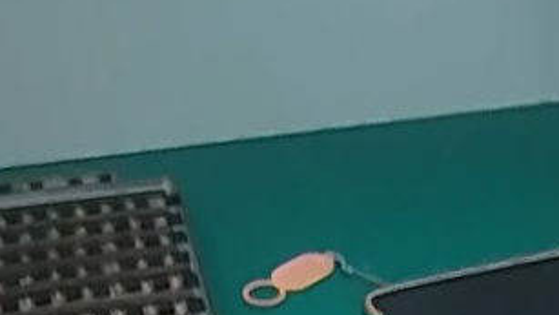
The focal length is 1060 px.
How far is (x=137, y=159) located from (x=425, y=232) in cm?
21.5

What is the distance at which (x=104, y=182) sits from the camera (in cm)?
65.9

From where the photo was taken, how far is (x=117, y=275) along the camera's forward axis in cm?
55.0

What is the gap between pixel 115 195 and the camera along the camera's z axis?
639 millimetres

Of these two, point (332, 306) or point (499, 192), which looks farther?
point (499, 192)

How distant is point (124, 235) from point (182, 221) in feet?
0.113

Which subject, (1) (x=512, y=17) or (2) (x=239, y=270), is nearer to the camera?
(2) (x=239, y=270)

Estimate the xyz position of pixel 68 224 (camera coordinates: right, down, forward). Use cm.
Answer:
(-12.3, 3.9, 61.6)

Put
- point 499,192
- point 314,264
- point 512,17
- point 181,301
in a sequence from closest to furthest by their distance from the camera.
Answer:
point 181,301 < point 314,264 < point 499,192 < point 512,17

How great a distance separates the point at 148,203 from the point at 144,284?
9.8 centimetres

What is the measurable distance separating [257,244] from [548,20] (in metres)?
0.361

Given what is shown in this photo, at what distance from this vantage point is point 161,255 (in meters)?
0.567

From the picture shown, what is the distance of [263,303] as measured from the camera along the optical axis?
0.559 m

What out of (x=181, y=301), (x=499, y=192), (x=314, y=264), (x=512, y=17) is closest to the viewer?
(x=181, y=301)

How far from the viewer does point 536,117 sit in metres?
0.795

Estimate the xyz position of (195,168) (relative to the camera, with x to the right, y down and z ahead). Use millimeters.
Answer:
(-54, 7, 686)

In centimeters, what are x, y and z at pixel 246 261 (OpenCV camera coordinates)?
(-2.0, 6.4, 64.7)

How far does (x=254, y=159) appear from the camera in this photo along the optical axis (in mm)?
723

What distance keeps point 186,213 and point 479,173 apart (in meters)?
0.263

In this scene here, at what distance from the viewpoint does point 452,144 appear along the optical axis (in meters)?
0.781

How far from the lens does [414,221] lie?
2.508ft

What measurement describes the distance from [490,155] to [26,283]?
1.239 feet
